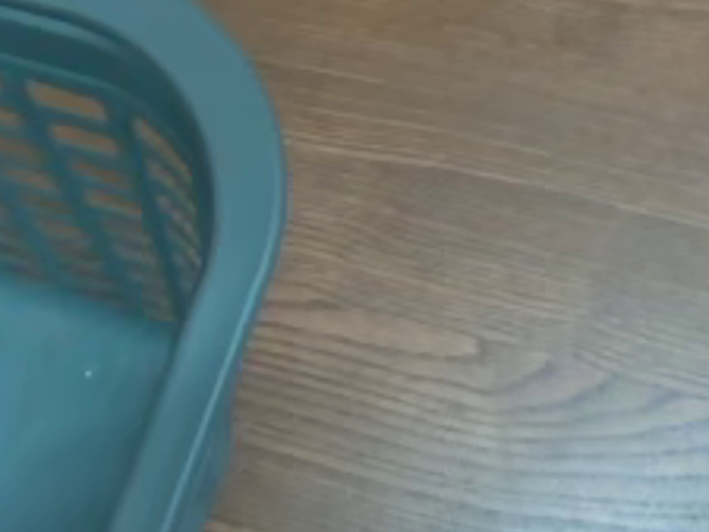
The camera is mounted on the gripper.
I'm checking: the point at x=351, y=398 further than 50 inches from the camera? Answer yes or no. No.
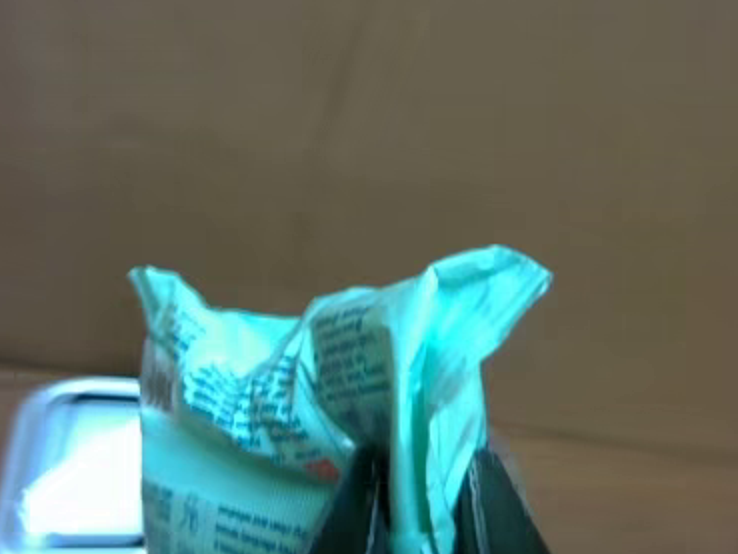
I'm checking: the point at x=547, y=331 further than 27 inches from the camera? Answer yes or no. No.
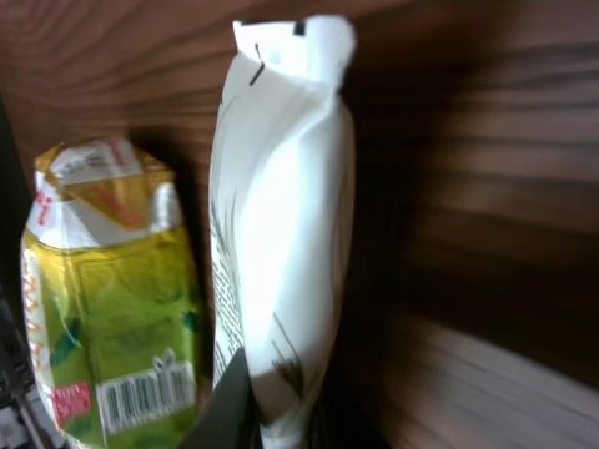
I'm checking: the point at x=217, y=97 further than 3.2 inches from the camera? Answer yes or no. Yes.
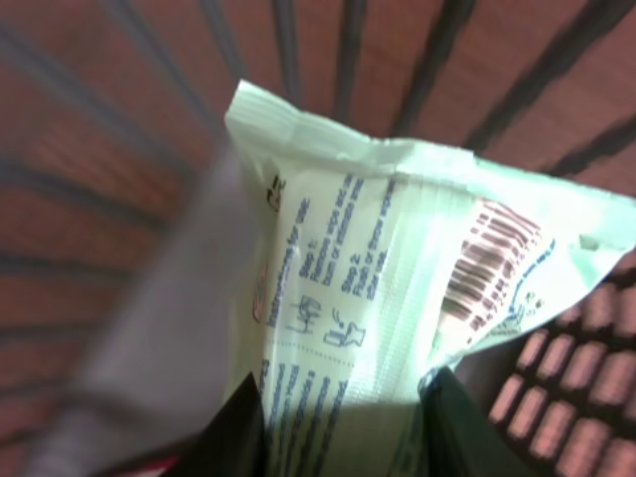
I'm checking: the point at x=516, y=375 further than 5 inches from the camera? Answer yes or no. Yes.
